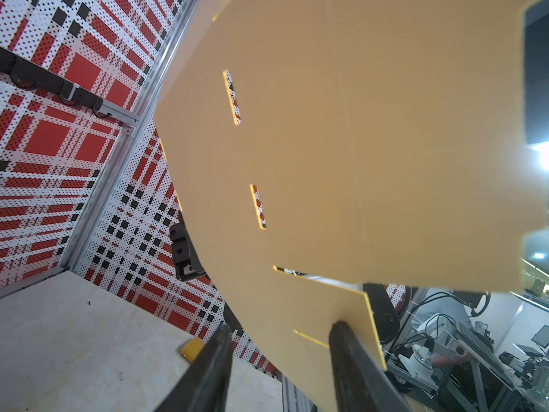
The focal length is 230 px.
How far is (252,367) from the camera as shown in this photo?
712 mm

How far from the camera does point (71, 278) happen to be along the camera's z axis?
665 mm

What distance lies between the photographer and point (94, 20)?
18.13 inches

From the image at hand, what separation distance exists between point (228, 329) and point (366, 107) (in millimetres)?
85

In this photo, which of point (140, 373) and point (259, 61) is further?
point (140, 373)

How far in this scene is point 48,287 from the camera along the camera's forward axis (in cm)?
60.6

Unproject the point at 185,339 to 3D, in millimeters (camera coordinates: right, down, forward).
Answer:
(-253, 357, 680)

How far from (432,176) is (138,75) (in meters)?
0.77

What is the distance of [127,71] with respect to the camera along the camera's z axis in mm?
593

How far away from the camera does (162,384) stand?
21.04 inches

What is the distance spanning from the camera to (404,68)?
2.10 inches

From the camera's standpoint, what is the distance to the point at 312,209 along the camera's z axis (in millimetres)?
89

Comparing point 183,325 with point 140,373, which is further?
point 183,325

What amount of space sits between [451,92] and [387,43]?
0.02 metres

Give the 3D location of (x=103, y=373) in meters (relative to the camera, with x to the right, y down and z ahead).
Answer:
(-0.351, 0.321, 0.493)

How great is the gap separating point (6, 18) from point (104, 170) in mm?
393

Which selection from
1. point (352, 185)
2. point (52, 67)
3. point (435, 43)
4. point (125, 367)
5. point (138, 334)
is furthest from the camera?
point (138, 334)
